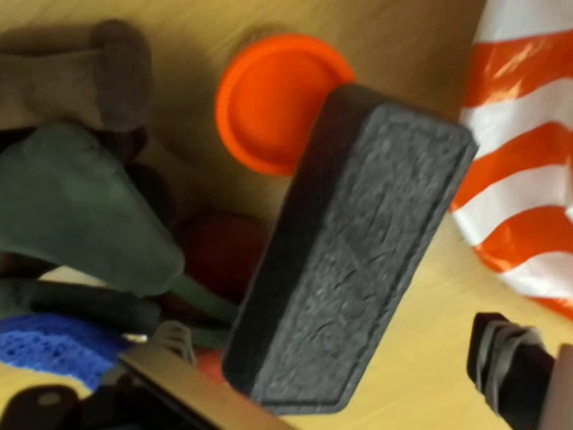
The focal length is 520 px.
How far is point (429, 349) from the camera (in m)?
0.343
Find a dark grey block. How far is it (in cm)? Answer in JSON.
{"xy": [388, 156], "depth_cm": 16.3}
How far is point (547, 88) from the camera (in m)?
0.195
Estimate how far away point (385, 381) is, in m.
0.359
